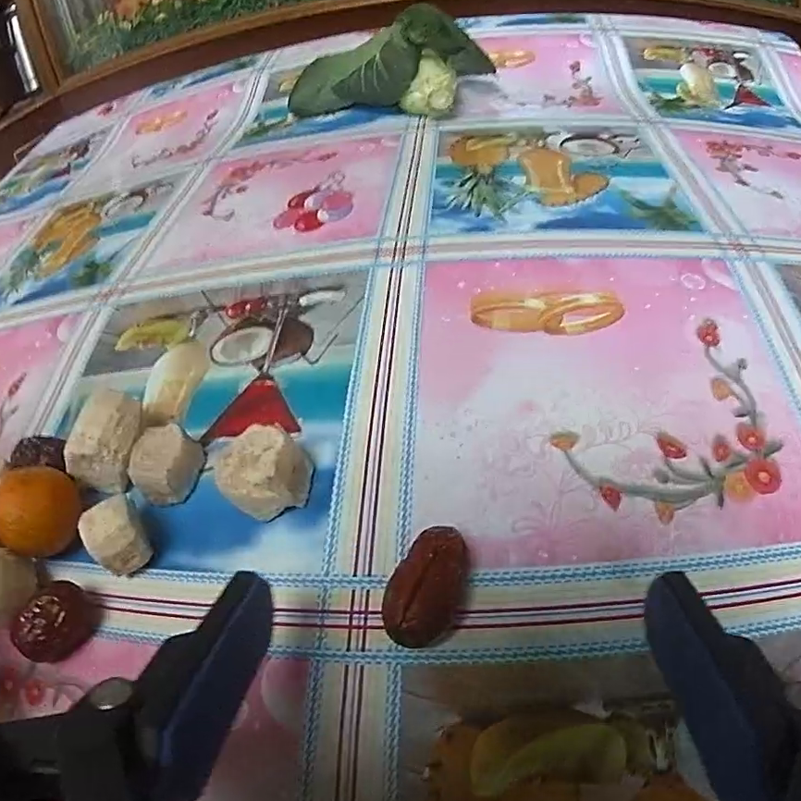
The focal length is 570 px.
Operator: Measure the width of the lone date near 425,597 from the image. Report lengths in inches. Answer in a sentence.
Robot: I'd put it at 0.7 inches.
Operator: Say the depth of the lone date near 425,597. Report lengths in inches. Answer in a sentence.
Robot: The depth is 4.7 inches.
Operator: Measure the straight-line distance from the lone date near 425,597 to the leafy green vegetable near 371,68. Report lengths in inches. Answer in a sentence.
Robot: My estimate is 13.3 inches.
